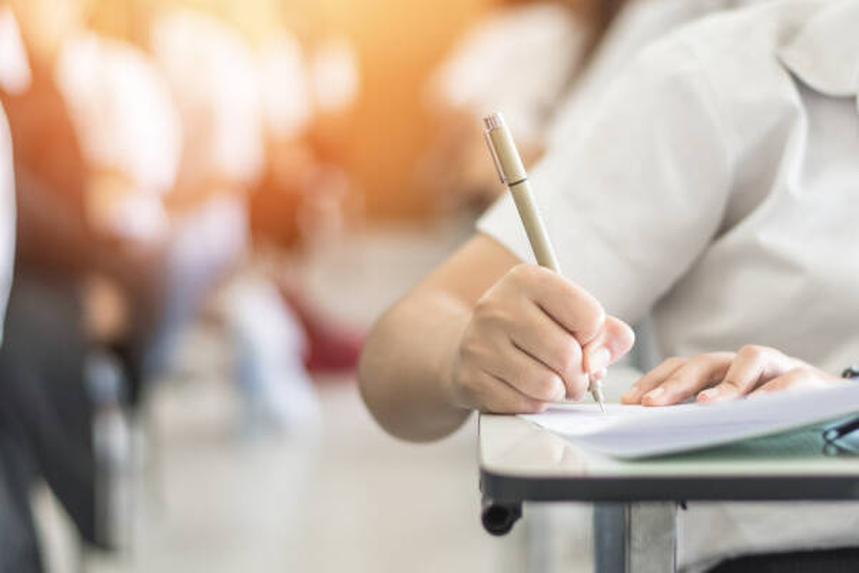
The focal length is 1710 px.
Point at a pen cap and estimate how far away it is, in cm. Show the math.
Location: (504, 151)
Edges: (491, 115), (516, 182)
Size in pixels = √((516 − 491)² + (182 − 115)²) = 72 px
Real size ≈ 3.2 cm
Depth = focal length × real size / size in pixels = 1710 × 3.2 / 72 = 76.0 cm
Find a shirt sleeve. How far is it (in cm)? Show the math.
Location: (633, 184)
Edges: (579, 281), (699, 63)
Size in pixels = √((699 − 579)² + (281 − 63)²) = 249 px
Real size ≈ 13.2 cm
Depth = focal length × real size / size in pixels = 1710 × 13.2 / 249 = 90.7 cm
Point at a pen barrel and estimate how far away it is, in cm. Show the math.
Location: (534, 225)
Edges: (517, 184), (557, 272)
Size in pixels = √((557 − 517)² + (272 − 184)²) = 97 px
Real size ≈ 4.4 cm
Depth = focal length × real size / size in pixels = 1710 × 4.4 / 97 = 77.6 cm
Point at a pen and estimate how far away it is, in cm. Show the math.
Location: (524, 202)
Edges: (490, 116), (604, 411)
Size in pixels = √((604 − 490)² + (411 − 116)²) = 316 px
Real size ≈ 14.1 cm
Depth = focal length × real size / size in pixels = 1710 × 14.1 / 316 = 76.3 cm
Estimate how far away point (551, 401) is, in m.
0.752
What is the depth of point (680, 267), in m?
0.914
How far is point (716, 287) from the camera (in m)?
0.919
